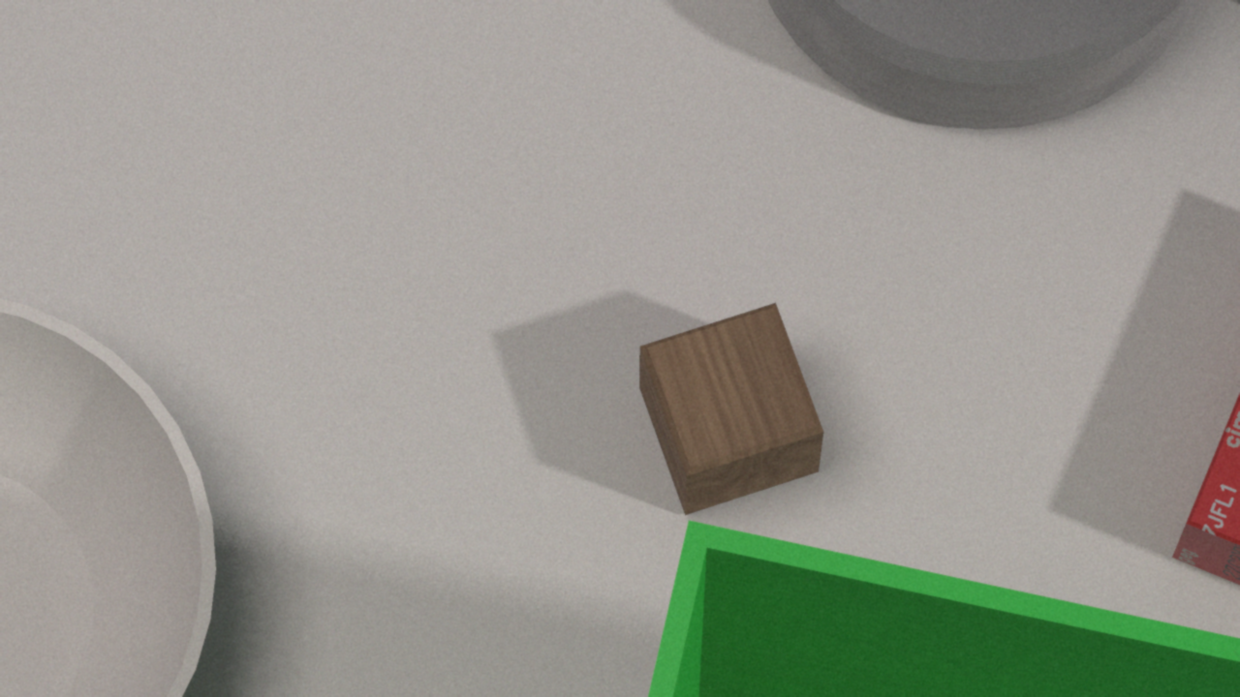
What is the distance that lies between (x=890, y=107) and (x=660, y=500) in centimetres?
10.8

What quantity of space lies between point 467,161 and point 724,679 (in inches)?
6.91

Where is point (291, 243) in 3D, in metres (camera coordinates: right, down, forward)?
(-0.076, -0.024, 1.016)

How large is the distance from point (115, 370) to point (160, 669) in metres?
0.07

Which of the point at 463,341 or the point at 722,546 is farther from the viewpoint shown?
the point at 463,341

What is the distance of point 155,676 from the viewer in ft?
3.14

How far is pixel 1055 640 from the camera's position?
32.31 inches

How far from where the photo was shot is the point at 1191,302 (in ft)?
3.32

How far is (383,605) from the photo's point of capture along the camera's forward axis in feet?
3.24

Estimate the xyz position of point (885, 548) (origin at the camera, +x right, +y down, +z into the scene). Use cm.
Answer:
(6.0, 4.5, 99.2)

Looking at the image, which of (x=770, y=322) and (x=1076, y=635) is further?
(x=770, y=322)

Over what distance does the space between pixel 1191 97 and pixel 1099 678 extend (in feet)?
0.75

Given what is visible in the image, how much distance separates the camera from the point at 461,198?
1.02 meters

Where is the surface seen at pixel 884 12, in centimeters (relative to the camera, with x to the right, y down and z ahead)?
(6.0, -7.7, 99.7)

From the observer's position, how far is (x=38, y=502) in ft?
3.25

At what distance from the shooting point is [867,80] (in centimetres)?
101.3

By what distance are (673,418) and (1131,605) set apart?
0.371 feet

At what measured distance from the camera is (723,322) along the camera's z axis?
3.201 ft

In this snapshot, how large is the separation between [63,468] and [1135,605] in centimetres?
24.4

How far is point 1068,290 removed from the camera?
101.2 centimetres

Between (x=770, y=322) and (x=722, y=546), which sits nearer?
(x=722, y=546)
